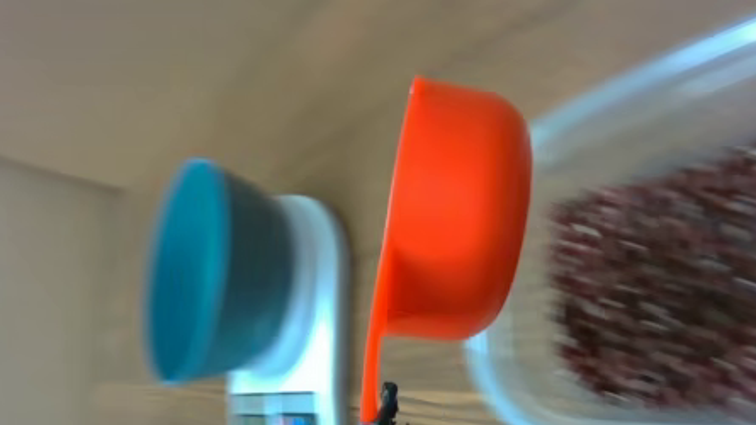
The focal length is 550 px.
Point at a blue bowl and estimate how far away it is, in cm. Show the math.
Location: (223, 247)
Edges: (205, 377), (236, 177)
Apparent size = sqrt((236 - 205)^2 + (377 - 177)^2) = 202 px
Real size: about 13.7 cm
Distance from the camera = focal length * real size / apparent size = 550 * 13.7 / 202 = 37.3 cm
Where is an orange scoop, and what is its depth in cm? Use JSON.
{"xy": [461, 184], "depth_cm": 11.2}
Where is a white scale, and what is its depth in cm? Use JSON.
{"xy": [287, 407], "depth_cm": 41.5}
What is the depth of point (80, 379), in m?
1.054
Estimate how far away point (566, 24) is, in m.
0.288
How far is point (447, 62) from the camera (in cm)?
36.0
